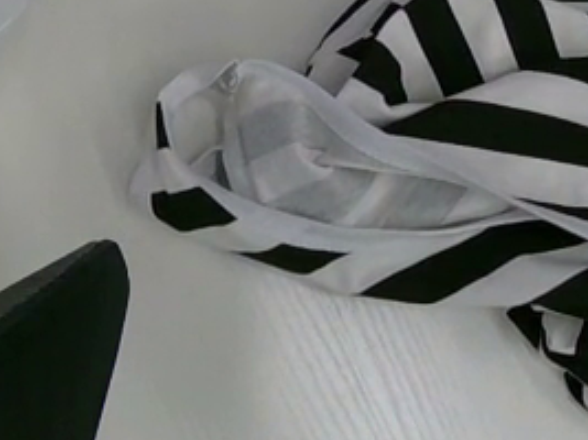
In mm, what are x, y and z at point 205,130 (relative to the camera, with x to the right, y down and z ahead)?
(-40, -42, 401)

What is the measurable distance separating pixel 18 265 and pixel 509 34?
240 millimetres

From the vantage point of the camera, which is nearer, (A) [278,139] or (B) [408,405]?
(A) [278,139]

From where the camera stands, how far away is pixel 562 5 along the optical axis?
0.37m

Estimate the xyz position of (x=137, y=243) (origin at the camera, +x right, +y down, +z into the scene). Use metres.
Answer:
(-0.070, 0.010, 0.402)

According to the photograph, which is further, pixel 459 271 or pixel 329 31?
pixel 329 31

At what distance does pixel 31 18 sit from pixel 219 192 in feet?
0.40

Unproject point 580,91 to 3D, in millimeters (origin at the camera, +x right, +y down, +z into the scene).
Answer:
(125, -56, 362)

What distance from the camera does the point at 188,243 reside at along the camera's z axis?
0.40 meters

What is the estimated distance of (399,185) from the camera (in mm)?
374

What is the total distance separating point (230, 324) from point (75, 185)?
0.307 feet

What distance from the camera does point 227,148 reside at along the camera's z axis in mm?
396

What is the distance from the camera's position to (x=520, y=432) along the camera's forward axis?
415mm

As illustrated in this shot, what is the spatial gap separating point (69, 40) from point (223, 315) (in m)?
0.15

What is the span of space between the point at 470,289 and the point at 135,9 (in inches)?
8.02

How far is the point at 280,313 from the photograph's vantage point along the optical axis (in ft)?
1.33

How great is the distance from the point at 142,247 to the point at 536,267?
17.6cm

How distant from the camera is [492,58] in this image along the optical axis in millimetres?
373

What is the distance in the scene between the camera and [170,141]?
39.4cm

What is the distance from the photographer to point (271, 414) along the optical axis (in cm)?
40.1

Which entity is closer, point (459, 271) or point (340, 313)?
point (459, 271)
